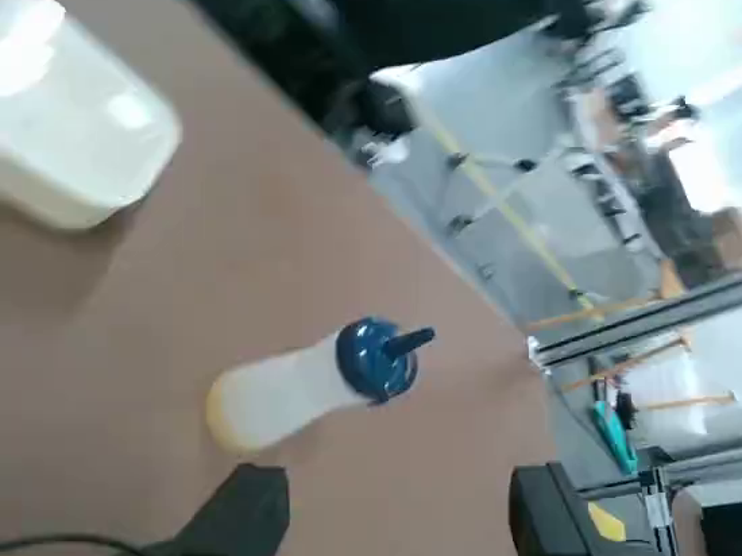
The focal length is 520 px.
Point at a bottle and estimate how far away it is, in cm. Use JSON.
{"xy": [262, 401], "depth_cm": 37.7}
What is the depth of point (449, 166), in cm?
286.2
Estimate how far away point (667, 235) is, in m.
2.581
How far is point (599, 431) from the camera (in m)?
3.105
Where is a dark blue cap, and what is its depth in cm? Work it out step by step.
Location: (375, 358)
Opposite edges: (373, 400), (388, 321)
Apparent size = √((388 - 373)² + (400 - 321)²) = 80 px
True size ≈ 5.6 cm
Depth = focal length · true size / apparent size = 520 · 5.6 / 80 = 36.4 cm
